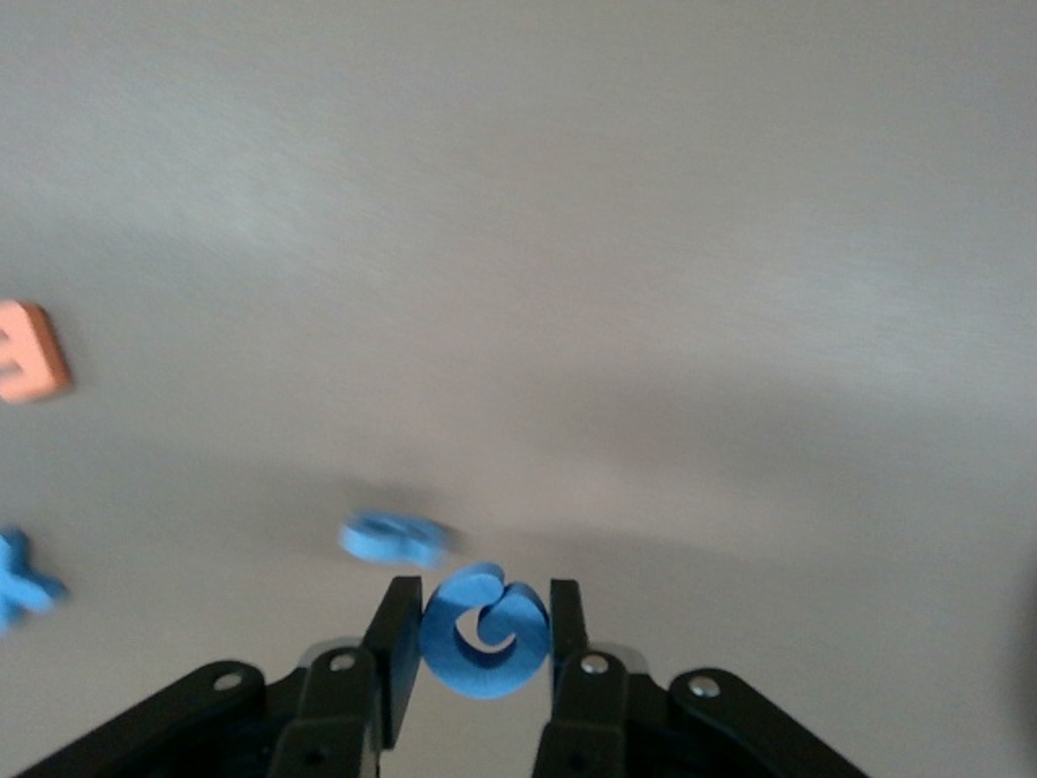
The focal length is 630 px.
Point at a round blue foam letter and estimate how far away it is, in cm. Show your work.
Position in the image: (483, 634)
Edges: (439, 588), (530, 678)
Apparent size = sqrt((530 - 439)**2 + (678 - 588)**2) = 128 px
Actual size ~ 3.2 cm
Distance = focal length * actual size / apparent size = 630 * 3.2 / 128 = 15.8 cm
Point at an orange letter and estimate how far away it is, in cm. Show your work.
Position in the image: (28, 350)
Edges: (35, 305), (35, 399)
Apparent size = 399 - 305 = 94 px
Actual size ~ 3.2 cm
Distance = focal length * actual size / apparent size = 630 * 3.2 / 94 = 21.4 cm
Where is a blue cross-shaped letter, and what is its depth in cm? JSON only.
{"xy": [25, 585], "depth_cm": 22.2}
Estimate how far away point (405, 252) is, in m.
0.21
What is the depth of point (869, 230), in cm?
21.5
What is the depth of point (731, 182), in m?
0.21
